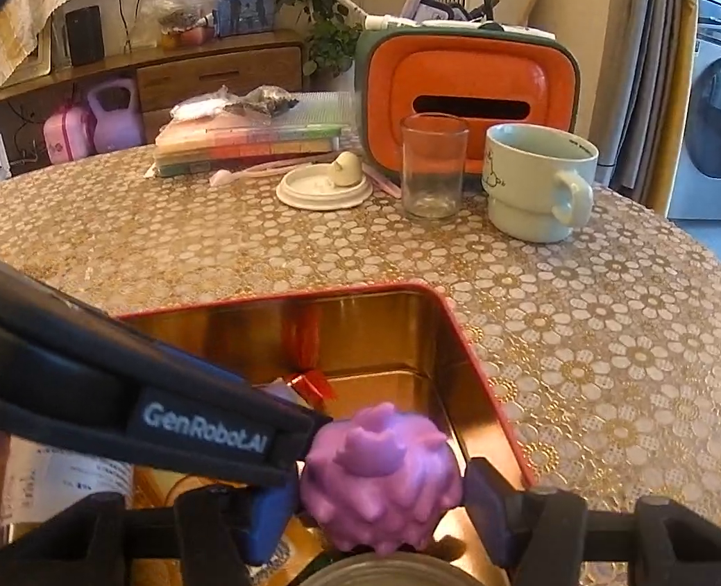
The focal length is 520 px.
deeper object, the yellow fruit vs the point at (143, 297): Not in view.
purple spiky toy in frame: True.
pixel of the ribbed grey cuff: Not in view.
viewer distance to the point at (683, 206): 1570 mm.
